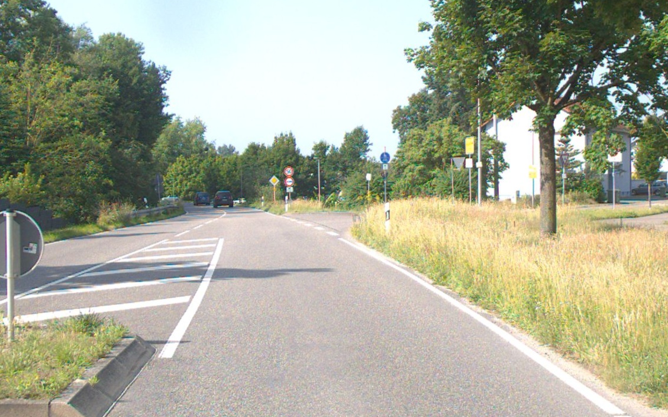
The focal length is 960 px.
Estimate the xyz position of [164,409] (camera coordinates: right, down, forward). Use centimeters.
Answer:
(-112, 127, 635)

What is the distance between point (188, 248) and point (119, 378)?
14606 mm

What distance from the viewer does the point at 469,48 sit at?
79.2 feet

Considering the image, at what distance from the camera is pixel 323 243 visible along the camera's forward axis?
77.2 ft

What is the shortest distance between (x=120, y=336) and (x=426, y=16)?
17463mm

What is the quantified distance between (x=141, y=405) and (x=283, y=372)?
56.2 inches

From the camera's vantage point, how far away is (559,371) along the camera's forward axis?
7.57 m

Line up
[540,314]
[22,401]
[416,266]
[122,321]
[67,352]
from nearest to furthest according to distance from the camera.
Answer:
1. [22,401]
2. [67,352]
3. [122,321]
4. [540,314]
5. [416,266]

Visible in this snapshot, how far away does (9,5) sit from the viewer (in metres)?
60.6

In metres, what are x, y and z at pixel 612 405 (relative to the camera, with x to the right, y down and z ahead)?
(1.90, 1.28, 6.52)

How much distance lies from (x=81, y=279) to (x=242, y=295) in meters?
3.27

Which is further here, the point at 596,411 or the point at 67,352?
the point at 67,352

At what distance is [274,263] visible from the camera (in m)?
17.4

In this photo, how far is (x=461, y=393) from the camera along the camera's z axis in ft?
22.3

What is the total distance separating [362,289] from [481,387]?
652 centimetres

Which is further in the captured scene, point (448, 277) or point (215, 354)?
point (448, 277)

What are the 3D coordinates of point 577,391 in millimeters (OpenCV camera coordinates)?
(1754, 1254, 6869)

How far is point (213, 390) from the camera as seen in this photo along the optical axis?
690 centimetres

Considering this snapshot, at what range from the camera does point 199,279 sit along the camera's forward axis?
1449 cm

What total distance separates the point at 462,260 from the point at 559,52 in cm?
682

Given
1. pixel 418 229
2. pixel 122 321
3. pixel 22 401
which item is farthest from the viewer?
pixel 418 229

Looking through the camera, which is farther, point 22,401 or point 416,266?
point 416,266

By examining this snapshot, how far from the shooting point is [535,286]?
1068 centimetres
